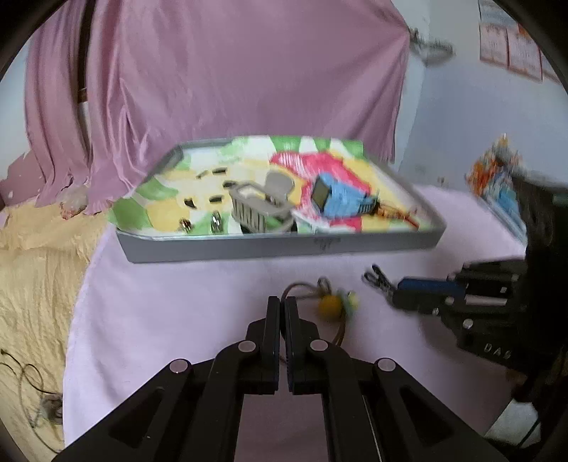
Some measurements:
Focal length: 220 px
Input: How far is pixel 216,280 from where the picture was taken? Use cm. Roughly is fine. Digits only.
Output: 17
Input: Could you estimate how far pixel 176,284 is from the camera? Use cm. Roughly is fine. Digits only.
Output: 16
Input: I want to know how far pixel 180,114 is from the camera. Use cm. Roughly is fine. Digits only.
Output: 70
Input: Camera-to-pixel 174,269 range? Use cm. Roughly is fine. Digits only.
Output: 17
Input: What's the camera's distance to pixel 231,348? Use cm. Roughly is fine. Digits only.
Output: 7
